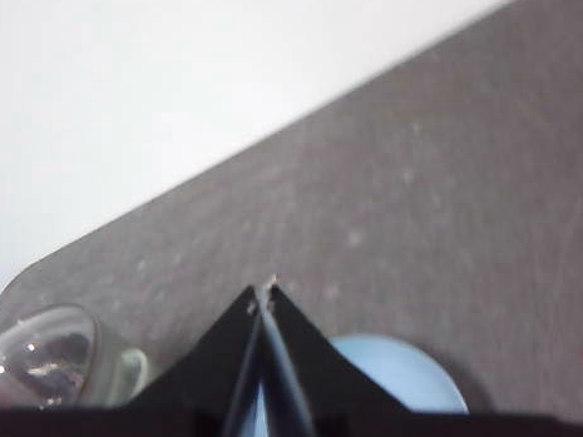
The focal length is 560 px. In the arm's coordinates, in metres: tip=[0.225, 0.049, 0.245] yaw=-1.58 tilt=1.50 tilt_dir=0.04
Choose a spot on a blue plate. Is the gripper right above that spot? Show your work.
Blue plate: pixel (396, 373)
Going straight down, the gripper lands: below the picture
Error right in the picture ≈ -0.026 m
Error up in the picture ≈ 0.184 m
Picture right, in the arm's axes = (cos(yaw), sin(yaw)) = (cos(-1.58), sin(-1.58)) = (-0.009, -1.000)
Picture up, in the arm's axes = (-sin(yaw), cos(yaw)) = (1.000, -0.009)
Move = error right × picture right + error up × picture up = -0.026 × (-0.009, -1.000) + 0.184 × (1.000, -0.009) = (0.184, 0.024) m
New position = tip + move = (0.225, 0.049) + (0.184, 0.024) = (0.409, 0.073) m
Length of the move = √(0.184² + 0.024²) = 0.186 m
Lined up (within 0.02 m)? 0.186 ≥ 0.02, so no
